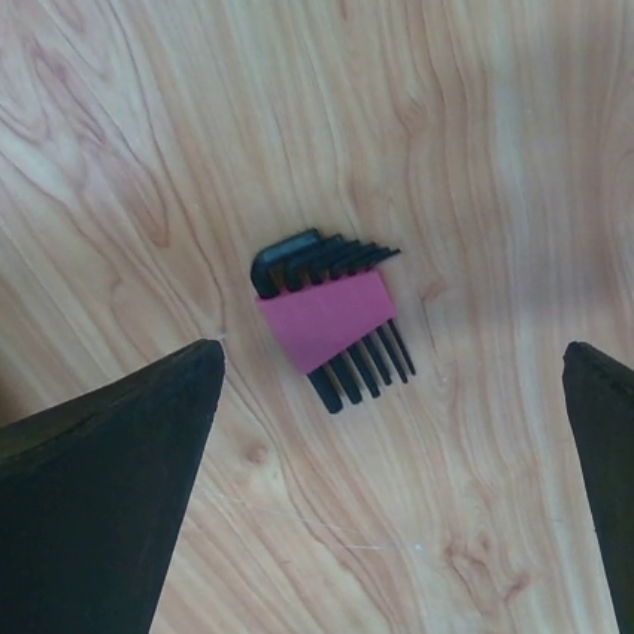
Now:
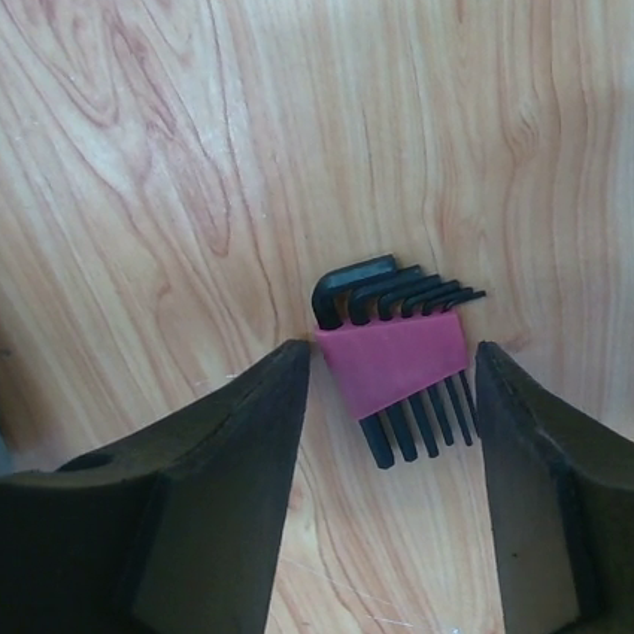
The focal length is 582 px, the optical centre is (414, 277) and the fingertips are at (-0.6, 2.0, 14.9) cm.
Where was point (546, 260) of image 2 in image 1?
[448, 216]
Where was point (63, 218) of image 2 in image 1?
[11, 230]
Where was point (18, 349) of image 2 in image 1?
out of view
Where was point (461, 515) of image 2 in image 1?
[408, 444]
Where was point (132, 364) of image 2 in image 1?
[94, 354]
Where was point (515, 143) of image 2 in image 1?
[407, 120]
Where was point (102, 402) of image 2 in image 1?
[70, 390]
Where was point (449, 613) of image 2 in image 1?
[411, 532]
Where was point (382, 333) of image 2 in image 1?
[315, 296]
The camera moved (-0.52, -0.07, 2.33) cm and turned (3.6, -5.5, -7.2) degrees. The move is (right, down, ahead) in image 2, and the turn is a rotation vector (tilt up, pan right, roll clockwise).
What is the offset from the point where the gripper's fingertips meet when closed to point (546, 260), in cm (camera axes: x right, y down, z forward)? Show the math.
In image 1: (448, 216)
Lens distortion: small
With the camera's turn undone = (448, 216) rotated by (-3.6, 5.5, 7.2) degrees = (509, 261)
Shift in x = 509 - 546 = -37 px
Pixels from centre = 509 - 414 = 95 px
Depth = (focal length * move right - pixels from centre * move ahead) / shift = (582 * (-0.52) - 95 * 2.33) / (-37) = (-302.64 - 221.35) / (-37) = -523.99 / (-37) = 14.2 cm
Right of the camera = (x - centre x) * depth / focal length = (546 - 414) * 14.2 / 582 = 3.2 cm
Down from the camera = (y - centre y) * depth / focal length = (260 - 277) * 14.2 / 582 = -0.4 cm
Offset = (right, down, depth) - fingertips = (3.2, -0.4, 14.2) - (-0.6, 2.0, 14.9) = (3.8, -2.4, -0.7) cm
Between the fingers? no
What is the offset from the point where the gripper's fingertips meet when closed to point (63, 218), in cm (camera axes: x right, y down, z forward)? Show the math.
In image 1: (11, 230)
Lens distortion: small
With the camera's turn undone = (11, 230) rotated by (-3.6, 5.5, 7.2) degrees = (97, 225)
Shift in x = 97 - 63 = 34 px
Pixels from centre = 97 - 414 = -317 px
Depth = (focal length * move right - pixels from centre * move ahead) / shift = (582 * (-0.52) - (-317) * 2.33) / 34 = (-302.64 - (-738.61)) / 34 = 435.97 / 34 = 12.8 cm
Right of the camera = (x - centre x) * depth / focal length = (63 - 414) * 12.8 / 582 = -7.7 cm
Down from the camera = (y - centre y) * depth / focal length = (218 - 277) * 12.8 / 582 = -1.3 cm
Offset = (right, down, depth) - fingertips = (-7.7, -1.3, 12.8) - (-0.6, 2.0, 14.9) = (-7.1, -3.3, -2.1) cm
Between the fingers? no
